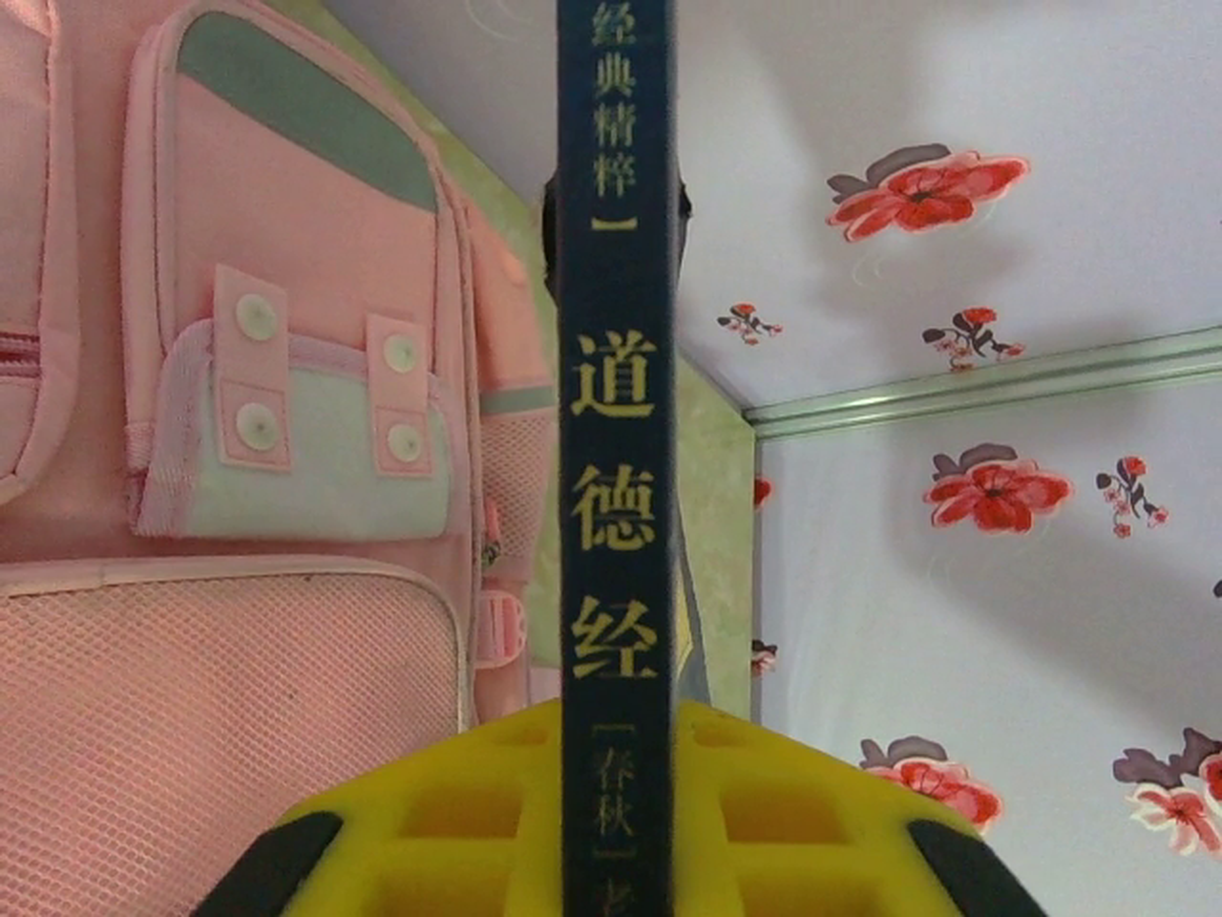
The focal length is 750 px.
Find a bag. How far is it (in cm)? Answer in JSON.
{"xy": [277, 430], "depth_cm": 22.5}
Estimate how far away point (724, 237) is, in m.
0.539
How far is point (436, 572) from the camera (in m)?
0.283
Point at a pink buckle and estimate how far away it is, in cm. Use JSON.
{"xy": [503, 619], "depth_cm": 33.6}
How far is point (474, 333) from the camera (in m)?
0.343
